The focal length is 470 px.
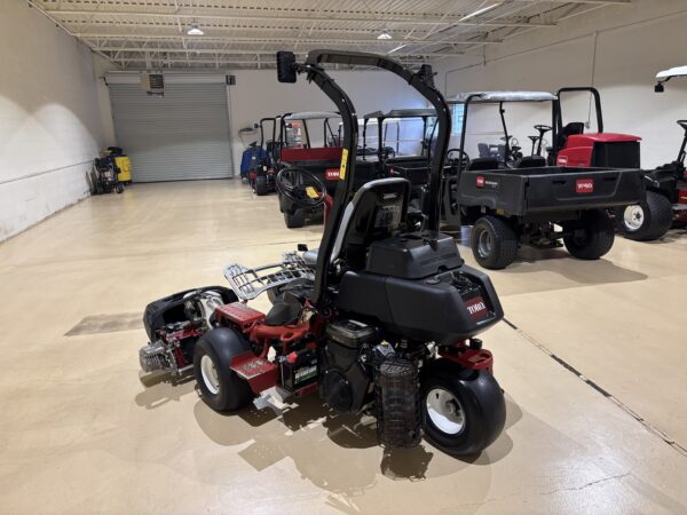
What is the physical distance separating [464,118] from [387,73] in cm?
1271

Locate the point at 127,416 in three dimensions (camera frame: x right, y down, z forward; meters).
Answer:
(-1.18, 0.86, 2.57)

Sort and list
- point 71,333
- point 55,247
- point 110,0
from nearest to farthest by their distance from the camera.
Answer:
point 71,333 → point 55,247 → point 110,0

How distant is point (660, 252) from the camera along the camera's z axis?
5582mm

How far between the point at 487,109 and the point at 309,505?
44.9 ft

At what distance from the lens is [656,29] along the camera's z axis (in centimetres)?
839

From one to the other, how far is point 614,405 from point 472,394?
1108 mm

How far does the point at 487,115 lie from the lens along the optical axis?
13.8 meters

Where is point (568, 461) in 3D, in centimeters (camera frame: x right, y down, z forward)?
(101, 92, 212)

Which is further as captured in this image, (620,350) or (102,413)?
(620,350)

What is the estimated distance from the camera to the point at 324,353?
2.25 m

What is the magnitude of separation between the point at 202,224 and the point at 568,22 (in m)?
9.09

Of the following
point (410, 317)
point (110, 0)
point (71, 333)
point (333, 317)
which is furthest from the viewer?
point (110, 0)

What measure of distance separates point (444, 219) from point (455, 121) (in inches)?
310

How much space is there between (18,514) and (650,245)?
6665mm

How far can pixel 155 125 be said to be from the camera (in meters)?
15.7

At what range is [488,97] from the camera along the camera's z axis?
556 centimetres

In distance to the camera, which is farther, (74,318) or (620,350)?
(74,318)

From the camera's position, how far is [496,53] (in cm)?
1320

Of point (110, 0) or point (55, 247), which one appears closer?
point (55, 247)

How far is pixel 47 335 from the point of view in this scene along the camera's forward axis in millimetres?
3641

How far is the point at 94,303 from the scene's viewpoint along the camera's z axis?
4301 mm

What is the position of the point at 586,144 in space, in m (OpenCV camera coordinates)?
(3.25, -1.50, 6.29)
